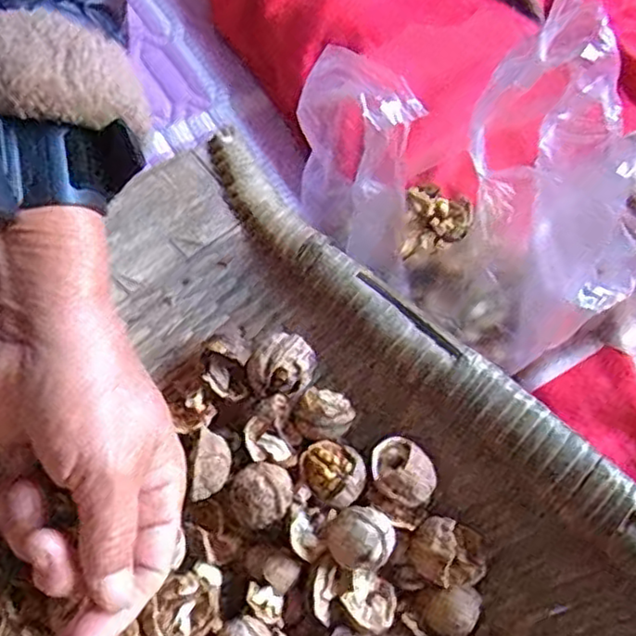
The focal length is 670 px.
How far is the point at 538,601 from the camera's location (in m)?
0.352

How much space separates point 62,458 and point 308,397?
0.421 ft

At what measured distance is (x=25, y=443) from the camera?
0.873 ft

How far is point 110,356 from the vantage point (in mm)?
253

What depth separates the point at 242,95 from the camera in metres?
0.523

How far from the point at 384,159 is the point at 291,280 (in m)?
0.083

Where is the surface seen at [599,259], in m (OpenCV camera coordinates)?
(0.169, -0.036, 0.403)

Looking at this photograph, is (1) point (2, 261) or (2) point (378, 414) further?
(2) point (378, 414)

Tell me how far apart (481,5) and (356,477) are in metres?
0.376

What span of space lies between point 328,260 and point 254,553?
15.2 cm

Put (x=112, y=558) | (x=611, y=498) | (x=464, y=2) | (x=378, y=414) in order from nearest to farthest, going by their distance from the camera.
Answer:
1. (x=112, y=558)
2. (x=611, y=498)
3. (x=378, y=414)
4. (x=464, y=2)

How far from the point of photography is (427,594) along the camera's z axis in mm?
344

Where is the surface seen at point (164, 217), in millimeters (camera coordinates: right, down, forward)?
(-81, -53, 354)

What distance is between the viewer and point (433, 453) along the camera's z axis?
0.348 meters

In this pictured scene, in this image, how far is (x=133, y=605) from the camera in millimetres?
264

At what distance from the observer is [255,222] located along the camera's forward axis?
1.190 ft

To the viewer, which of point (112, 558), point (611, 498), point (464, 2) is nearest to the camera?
point (112, 558)

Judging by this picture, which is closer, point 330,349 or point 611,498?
point 611,498

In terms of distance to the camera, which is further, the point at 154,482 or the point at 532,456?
the point at 532,456

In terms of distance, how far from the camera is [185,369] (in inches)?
13.57

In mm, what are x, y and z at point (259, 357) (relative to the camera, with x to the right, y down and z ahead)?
(-29, 19, 330)

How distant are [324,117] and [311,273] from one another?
0.081m

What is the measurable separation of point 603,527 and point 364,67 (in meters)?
0.245
